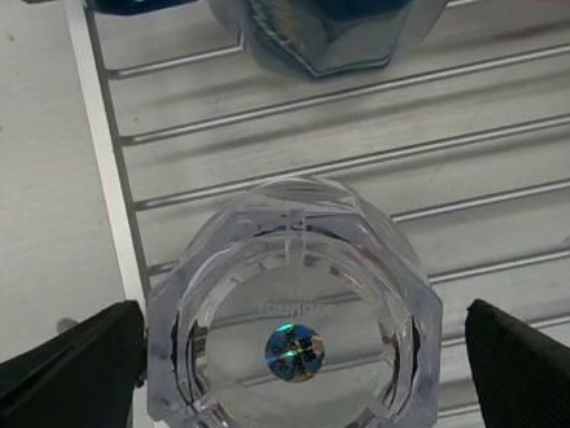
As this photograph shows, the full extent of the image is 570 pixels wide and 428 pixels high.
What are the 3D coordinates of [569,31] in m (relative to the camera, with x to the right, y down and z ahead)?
(0.119, -0.077, 0.252)

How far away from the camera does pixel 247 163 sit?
26.2 centimetres

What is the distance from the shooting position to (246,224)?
13.0 centimetres

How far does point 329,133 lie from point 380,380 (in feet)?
0.49

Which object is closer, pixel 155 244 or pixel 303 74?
pixel 303 74

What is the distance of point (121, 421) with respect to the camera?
153mm

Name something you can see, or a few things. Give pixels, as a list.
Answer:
- clear glass (294,357)

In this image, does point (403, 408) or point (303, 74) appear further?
point (303, 74)

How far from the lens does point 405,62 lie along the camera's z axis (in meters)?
0.26

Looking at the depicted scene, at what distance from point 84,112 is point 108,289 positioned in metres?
0.08

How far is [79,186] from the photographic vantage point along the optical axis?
0.870 ft

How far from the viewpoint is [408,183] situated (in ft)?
0.85

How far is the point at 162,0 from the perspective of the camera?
0.20 m

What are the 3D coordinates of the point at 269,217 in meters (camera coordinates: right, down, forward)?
(-0.003, 0.001, 0.130)

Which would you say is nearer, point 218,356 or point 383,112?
point 218,356

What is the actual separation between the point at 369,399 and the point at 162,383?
0.04 metres

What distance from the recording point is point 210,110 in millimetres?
261

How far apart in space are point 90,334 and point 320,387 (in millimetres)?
50
